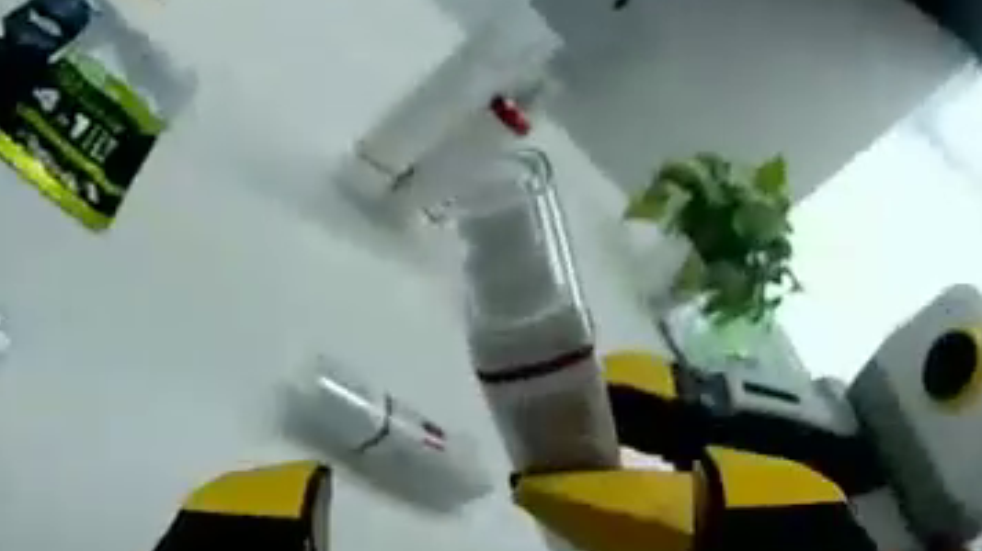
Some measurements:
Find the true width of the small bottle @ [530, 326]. About 24 millimeters.
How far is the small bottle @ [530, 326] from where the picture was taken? About 118 millimeters.
